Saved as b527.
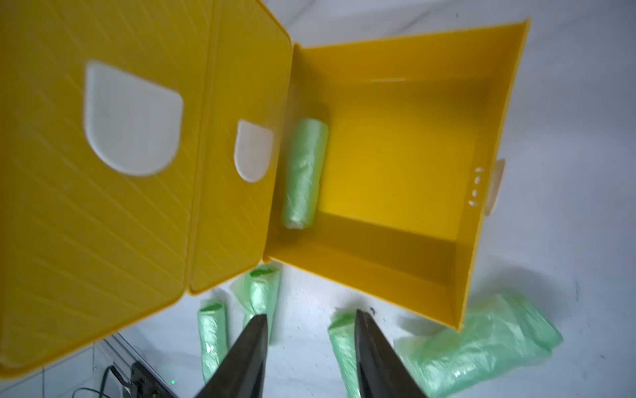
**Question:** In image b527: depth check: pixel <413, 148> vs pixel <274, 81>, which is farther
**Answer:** pixel <413, 148>

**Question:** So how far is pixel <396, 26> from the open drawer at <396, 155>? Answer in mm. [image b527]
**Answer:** approx 121 millimetres

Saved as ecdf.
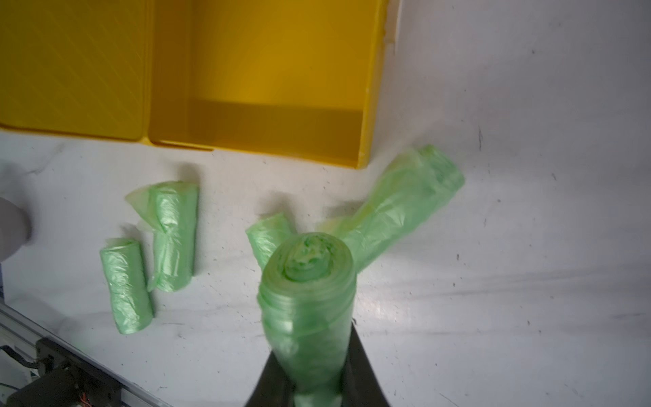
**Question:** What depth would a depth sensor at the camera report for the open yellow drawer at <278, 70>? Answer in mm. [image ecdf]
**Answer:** Estimated at 209 millimetres.

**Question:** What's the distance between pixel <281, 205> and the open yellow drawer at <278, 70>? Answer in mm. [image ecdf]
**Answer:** My estimate is 117 millimetres.

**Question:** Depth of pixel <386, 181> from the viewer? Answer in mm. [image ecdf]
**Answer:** 167 millimetres, roughly.

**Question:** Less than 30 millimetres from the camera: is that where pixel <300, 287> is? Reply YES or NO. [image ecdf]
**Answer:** NO

